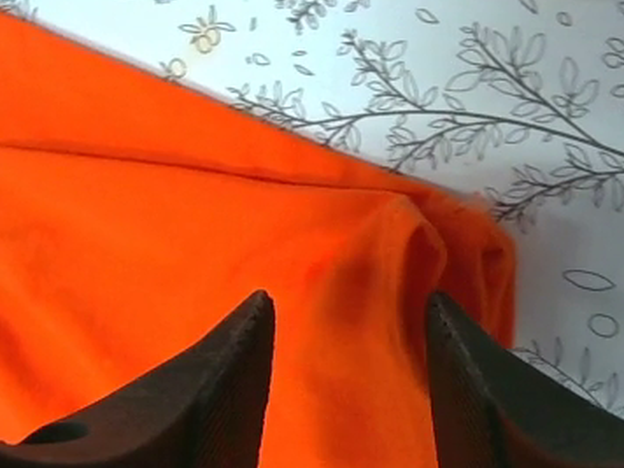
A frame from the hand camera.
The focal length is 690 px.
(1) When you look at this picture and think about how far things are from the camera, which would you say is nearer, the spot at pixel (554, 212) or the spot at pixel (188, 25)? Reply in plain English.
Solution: the spot at pixel (554, 212)
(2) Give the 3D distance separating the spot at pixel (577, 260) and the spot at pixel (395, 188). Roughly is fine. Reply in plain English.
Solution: That's roughly 5 centimeters.
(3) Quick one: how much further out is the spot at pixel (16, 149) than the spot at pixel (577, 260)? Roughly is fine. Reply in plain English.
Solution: 9 centimeters more distance.
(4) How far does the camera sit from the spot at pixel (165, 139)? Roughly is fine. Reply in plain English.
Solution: Depth: 21 centimeters.
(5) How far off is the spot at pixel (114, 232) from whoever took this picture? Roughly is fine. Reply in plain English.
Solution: It's about 23 centimeters away.
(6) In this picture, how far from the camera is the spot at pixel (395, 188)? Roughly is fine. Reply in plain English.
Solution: The depth is 17 centimeters.
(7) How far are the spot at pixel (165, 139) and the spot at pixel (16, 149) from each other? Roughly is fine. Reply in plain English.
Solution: It's about 7 centimeters.
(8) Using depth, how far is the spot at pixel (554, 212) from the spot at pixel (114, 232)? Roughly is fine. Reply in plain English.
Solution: Around 14 centimeters.
